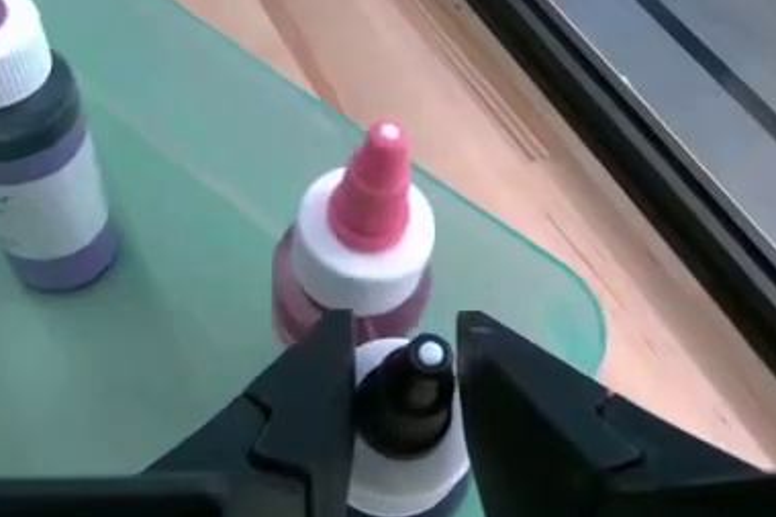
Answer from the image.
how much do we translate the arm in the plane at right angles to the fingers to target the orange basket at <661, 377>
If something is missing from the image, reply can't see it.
can't see it
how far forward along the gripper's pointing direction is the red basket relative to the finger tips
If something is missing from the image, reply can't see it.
can't see it
What distance lies between the pink-tipped bottle and the tips of the gripper? If something is missing from the image, reply can't see it.
20mm
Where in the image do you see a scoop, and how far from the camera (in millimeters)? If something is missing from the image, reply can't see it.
can't see it
